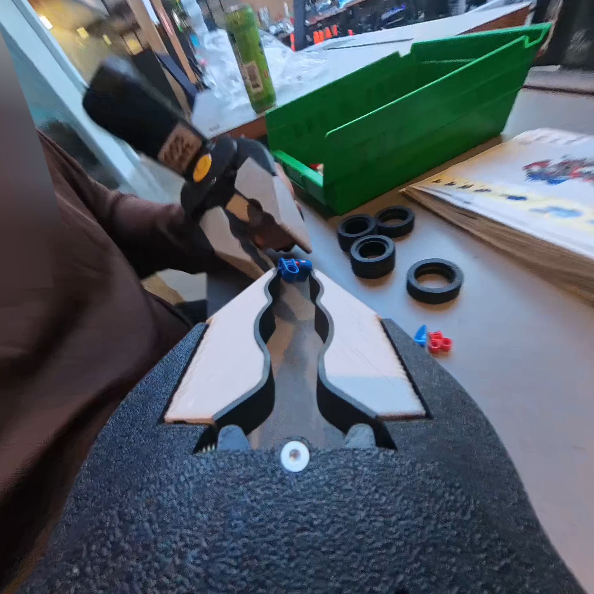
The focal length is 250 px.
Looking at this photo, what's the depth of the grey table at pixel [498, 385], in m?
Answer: Around 0.160 m.
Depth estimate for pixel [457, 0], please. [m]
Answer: Close to 2.244 m.
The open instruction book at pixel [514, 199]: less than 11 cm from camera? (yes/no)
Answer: No.
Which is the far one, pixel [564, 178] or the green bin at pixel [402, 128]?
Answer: The green bin at pixel [402, 128] is farther.
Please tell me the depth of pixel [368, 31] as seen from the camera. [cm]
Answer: Depth: 278.7 cm.
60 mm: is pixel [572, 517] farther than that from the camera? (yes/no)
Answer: Yes.
